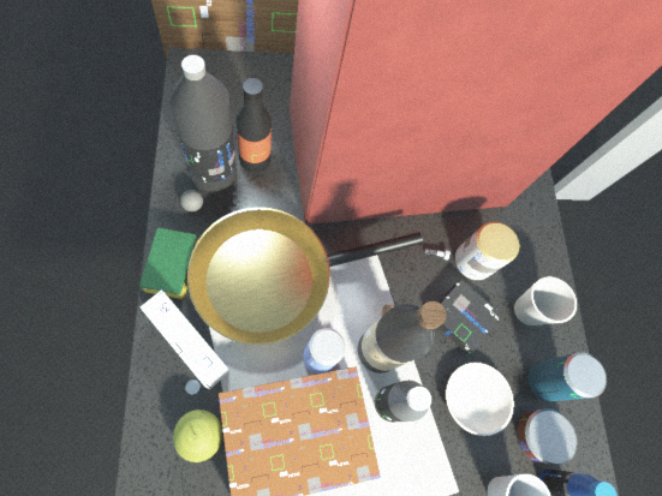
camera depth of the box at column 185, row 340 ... 77 cm
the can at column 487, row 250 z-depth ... 86 cm
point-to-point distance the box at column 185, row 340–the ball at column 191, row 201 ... 26 cm
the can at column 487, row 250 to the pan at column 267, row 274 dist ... 38 cm
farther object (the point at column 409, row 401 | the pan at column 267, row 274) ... The pan at column 267, row 274
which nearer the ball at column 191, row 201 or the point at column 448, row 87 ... The point at column 448, row 87
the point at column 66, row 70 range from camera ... 196 cm
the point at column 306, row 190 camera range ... 88 cm
